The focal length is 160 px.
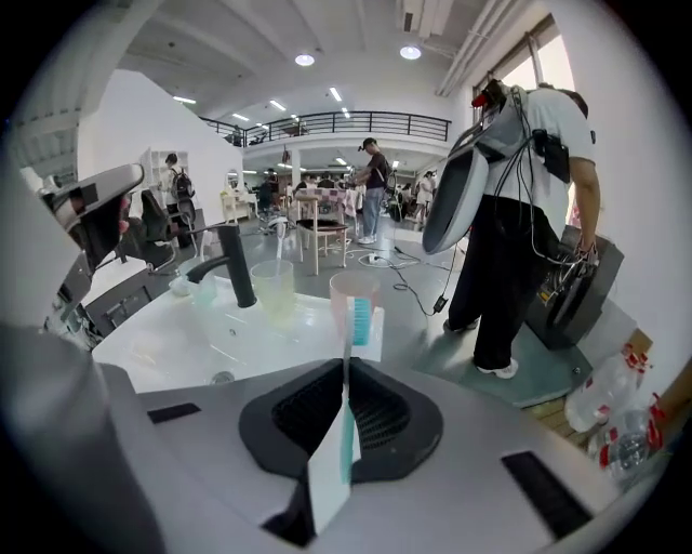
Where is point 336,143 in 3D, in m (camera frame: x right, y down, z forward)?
(-0.365, -4.389, 4.373)

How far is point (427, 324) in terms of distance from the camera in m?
0.960

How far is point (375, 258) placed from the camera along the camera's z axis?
1.807 m

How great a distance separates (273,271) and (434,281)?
1495 mm

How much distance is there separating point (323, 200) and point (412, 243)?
5.238 ft

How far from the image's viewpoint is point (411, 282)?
4.625 feet

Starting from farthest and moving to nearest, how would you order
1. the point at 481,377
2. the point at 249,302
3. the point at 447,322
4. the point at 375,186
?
1. the point at 375,186
2. the point at 447,322
3. the point at 481,377
4. the point at 249,302

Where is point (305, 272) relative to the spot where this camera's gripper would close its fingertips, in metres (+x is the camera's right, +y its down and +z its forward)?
(-0.394, -0.120, 1.399)

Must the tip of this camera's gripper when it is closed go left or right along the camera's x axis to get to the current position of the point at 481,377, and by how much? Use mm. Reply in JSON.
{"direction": "right", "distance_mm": 676}

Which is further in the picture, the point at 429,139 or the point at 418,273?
the point at 429,139

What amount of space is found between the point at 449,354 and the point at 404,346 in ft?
0.821

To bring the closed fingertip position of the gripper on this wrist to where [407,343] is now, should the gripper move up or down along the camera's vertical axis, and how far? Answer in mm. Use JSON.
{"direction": "down", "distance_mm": 296}

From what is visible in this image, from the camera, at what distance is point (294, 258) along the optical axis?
1795 millimetres

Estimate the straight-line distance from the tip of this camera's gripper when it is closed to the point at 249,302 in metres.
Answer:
0.302

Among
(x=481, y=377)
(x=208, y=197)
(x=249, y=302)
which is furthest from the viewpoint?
(x=208, y=197)

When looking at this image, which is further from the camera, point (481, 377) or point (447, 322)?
point (447, 322)

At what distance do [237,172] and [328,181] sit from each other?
112.93 inches

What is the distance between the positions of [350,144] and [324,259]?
4.809 meters

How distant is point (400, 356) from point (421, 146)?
19.115 feet

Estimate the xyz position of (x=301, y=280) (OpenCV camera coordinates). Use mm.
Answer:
(-400, 13, 1360)

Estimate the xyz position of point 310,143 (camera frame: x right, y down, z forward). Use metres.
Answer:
(-1.243, -4.539, 4.457)

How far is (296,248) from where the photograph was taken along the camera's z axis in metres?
2.101

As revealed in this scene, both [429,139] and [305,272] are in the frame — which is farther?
[429,139]

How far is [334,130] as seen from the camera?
441.0 centimetres

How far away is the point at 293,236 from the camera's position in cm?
262.2

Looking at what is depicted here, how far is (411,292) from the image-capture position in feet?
4.160

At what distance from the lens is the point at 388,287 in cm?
133.3
